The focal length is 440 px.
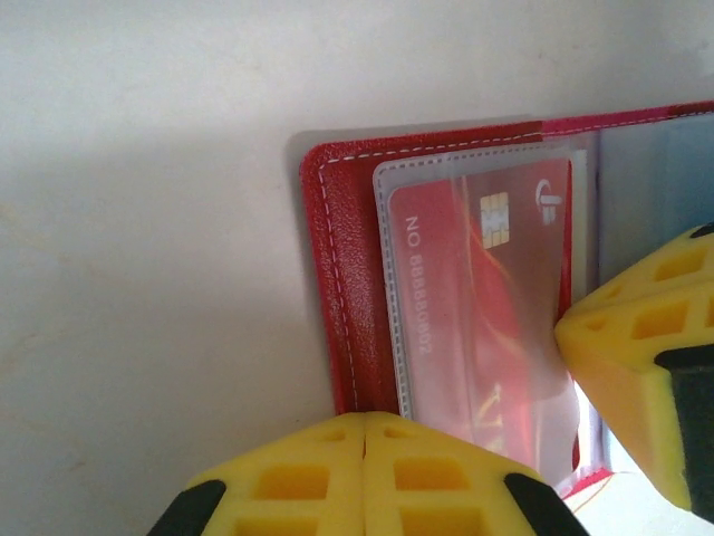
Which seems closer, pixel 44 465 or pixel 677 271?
pixel 44 465

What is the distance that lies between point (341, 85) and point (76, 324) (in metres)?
0.057

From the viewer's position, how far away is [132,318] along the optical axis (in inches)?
2.69

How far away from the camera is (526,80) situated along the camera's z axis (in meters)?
0.091

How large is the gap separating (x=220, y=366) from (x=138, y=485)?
0.024 metres

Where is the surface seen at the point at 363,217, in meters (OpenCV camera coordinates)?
(0.001, -0.009, 0.078)

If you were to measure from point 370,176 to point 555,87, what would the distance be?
50mm

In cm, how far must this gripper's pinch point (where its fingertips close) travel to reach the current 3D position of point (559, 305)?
5.4

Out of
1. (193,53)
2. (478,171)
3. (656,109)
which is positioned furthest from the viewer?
(656,109)

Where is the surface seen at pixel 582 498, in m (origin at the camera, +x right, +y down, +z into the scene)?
(0.063, 0.064, 0.121)

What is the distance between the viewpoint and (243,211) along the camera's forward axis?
0.072 m

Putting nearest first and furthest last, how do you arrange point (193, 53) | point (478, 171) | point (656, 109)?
point (193, 53)
point (478, 171)
point (656, 109)

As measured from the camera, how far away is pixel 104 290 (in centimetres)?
6.6

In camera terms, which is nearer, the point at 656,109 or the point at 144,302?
the point at 144,302

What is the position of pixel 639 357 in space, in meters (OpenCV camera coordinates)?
(0.051, 0.016, 0.079)

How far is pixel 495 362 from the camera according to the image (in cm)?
9.5

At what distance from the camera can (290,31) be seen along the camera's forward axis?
7.1cm

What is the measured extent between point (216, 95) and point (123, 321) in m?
0.038

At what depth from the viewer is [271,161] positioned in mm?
73

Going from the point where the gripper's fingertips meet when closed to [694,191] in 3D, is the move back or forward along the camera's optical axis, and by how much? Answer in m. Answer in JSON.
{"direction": "forward", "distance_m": 0.018}

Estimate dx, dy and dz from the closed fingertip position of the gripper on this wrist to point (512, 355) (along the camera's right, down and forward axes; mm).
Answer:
(33, -15, 3)

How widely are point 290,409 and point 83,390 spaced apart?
0.034 meters

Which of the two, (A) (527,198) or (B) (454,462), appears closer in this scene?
(B) (454,462)

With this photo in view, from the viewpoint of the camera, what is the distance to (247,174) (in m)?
0.072

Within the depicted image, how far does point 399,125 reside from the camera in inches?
3.20

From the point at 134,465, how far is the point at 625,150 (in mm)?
123

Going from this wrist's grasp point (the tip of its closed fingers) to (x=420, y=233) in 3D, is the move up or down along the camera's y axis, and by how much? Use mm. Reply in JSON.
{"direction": "up", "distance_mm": 41}
